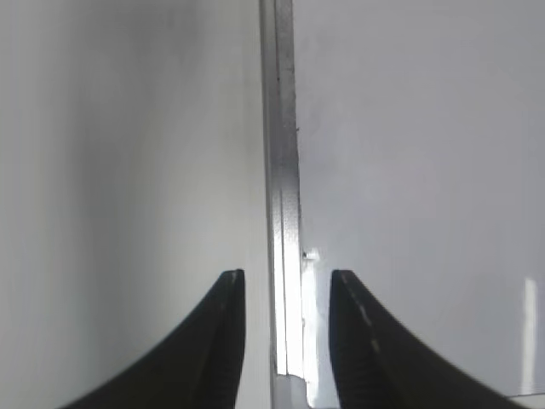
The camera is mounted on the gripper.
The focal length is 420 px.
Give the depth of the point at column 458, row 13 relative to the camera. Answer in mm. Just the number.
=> 262
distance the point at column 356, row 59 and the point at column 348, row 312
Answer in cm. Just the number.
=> 20.3
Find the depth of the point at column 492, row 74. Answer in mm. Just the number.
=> 263
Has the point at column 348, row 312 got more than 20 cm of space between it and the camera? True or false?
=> false
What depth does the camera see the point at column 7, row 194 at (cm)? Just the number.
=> 24.6
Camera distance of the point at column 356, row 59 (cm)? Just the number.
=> 26.2
